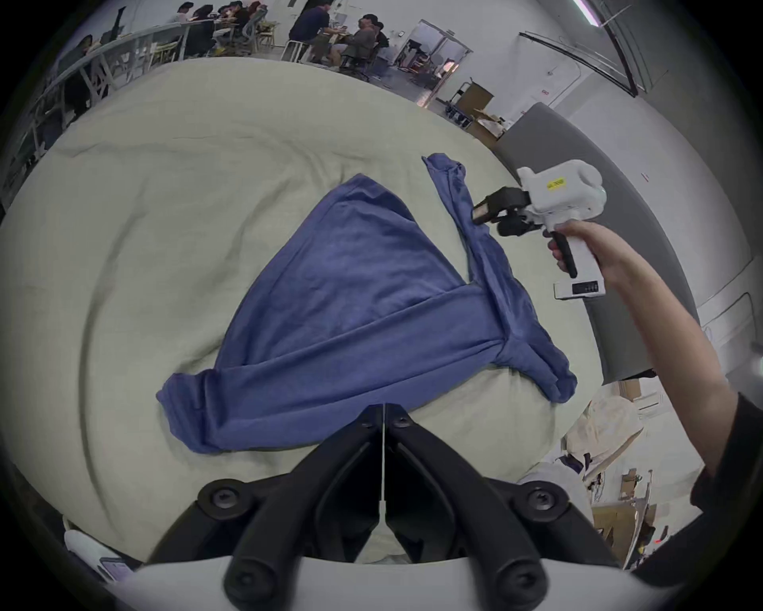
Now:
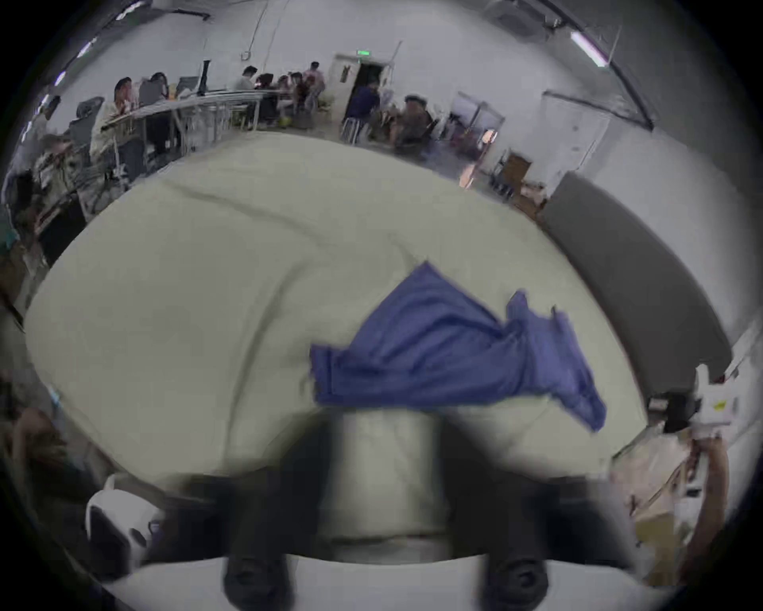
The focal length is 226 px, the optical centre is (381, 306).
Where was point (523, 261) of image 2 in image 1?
[479, 184]
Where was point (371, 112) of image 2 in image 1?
[318, 33]
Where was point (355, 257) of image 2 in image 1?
[229, 175]
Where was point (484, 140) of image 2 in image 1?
[445, 69]
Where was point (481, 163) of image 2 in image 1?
[438, 91]
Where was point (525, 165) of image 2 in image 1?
[486, 97]
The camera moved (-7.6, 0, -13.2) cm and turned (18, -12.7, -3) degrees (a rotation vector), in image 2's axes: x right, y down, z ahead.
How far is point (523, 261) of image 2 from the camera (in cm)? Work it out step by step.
Same point in image 1: (479, 184)
Lens distortion: too large to triangulate
Depth ≈ 72.6 cm
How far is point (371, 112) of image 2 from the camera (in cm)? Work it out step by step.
Same point in image 1: (318, 33)
Lens distortion: too large to triangulate
Depth ≈ 273.8 cm
